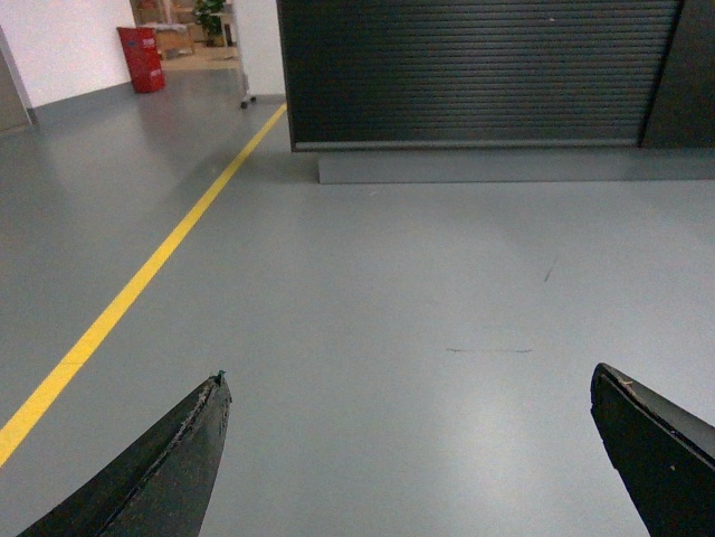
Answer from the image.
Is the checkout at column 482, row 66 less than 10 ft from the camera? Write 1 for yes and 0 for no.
1
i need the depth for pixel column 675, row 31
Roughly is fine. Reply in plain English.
Around 5 ft.
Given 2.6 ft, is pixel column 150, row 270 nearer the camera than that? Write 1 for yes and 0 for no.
0
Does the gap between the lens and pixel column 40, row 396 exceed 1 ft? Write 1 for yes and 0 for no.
1
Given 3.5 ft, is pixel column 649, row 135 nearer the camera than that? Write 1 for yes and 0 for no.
0
